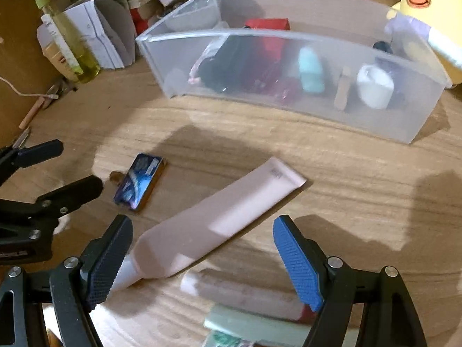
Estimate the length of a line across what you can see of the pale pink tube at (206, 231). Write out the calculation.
Actual span ≈ 3.0 cm
Endpoints: (192, 207), (216, 247)
Apparent span = √((216 - 192)² + (247 - 207)²) = 47 px
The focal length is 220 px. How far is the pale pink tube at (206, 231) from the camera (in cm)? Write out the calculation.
Depth = focal length × actual span / apparent span = 220 × 3.0 / 47 = 14.0 cm
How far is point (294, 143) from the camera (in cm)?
15.6
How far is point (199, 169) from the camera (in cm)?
16.7
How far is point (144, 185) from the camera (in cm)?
16.3
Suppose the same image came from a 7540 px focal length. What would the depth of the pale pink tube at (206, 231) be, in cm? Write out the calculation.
Depth = focal length × actual span / apparent span = 7540 × 3.0 / 47 = 481.3 cm
